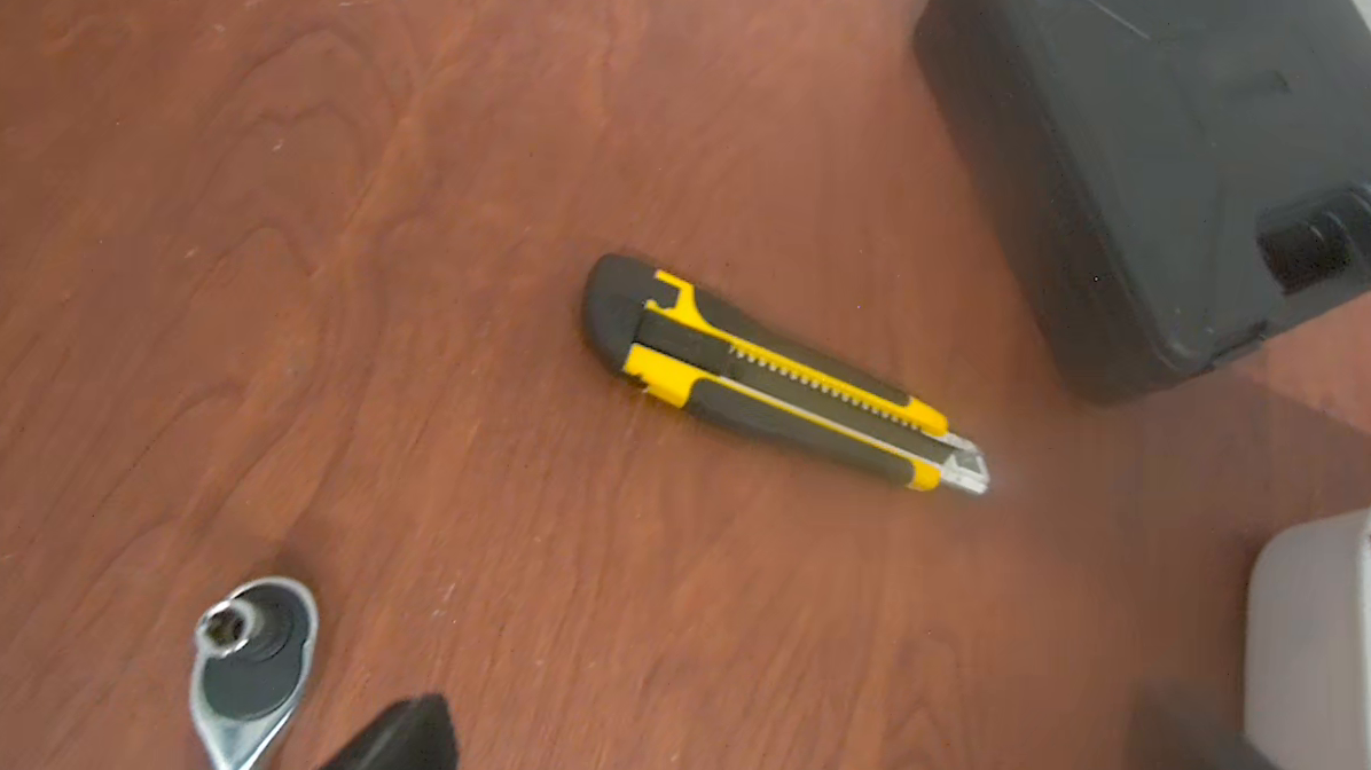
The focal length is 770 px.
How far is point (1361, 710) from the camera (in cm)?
25.7
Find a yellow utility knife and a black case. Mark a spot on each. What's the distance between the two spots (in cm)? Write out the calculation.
Yellow utility knife: pixel (671, 336), depth ≈ 26.9 cm
Black case: pixel (1206, 159), depth ≈ 32.0 cm
Difference in the image plane ≈ 22.4 cm
Depth difference = 32.0 − 26.9 = 5.1 cm
Straight-line distance = √(difference in the image plane² + depth difference²) = √(22.4² + 5.1²) = 23.0 cm
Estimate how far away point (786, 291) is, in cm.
30.8
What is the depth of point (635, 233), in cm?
29.7
